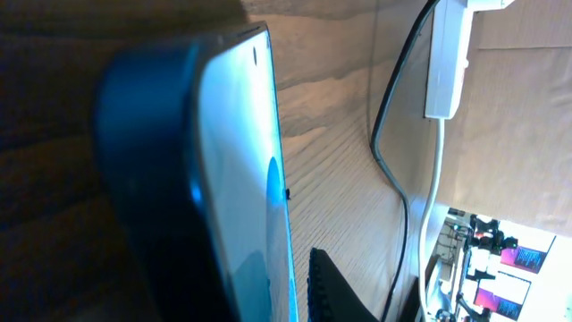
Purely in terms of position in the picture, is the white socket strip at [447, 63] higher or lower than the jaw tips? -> higher
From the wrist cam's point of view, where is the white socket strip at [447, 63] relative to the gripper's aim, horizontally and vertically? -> right: 5.9 inches / up: 1.4 inches
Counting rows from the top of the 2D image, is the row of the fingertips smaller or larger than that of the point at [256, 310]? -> smaller
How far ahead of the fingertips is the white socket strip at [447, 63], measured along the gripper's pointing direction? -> 8.4 inches
